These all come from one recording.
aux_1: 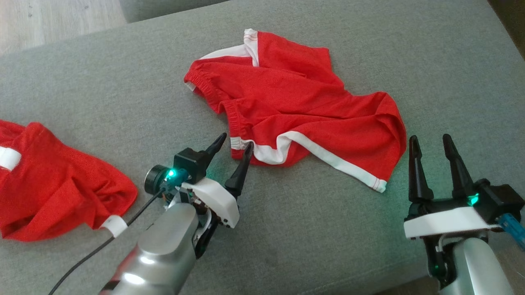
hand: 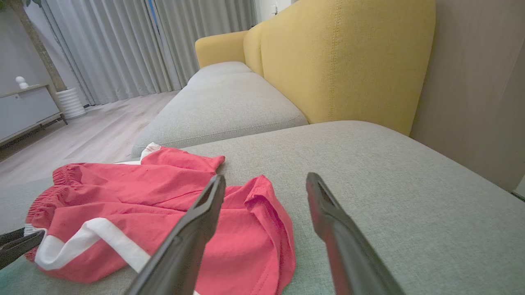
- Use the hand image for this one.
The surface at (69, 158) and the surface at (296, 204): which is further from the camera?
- The surface at (69, 158) is more distant.
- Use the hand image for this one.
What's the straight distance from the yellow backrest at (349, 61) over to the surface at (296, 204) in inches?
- Somewhere around 17.3 in.
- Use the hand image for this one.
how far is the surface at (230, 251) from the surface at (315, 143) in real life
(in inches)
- The distance is about 9.7 in.
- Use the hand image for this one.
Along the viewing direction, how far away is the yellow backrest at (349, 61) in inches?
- Looks like 19.6 in.
